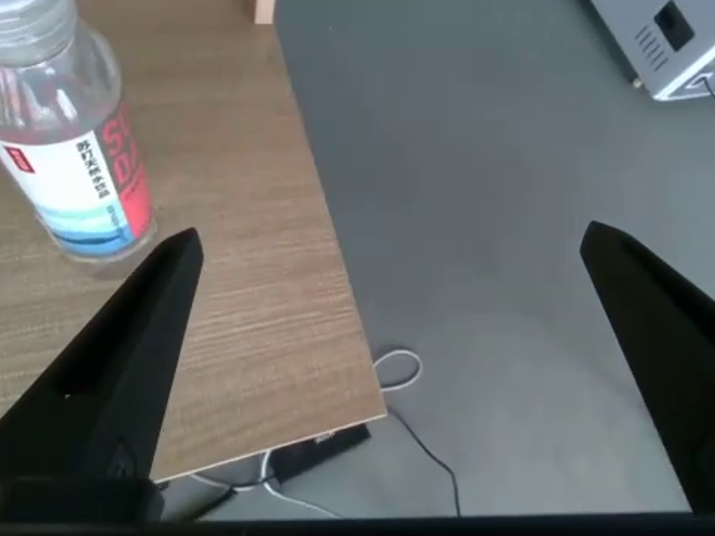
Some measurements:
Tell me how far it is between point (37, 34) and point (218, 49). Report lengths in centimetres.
29.1
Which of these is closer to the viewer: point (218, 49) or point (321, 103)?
point (218, 49)
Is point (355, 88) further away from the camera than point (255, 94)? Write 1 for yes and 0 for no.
1
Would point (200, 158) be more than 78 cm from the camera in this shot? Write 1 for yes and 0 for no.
0
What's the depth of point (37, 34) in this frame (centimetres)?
14.8
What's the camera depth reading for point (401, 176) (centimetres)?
136.7
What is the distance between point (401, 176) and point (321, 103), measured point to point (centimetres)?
30.7
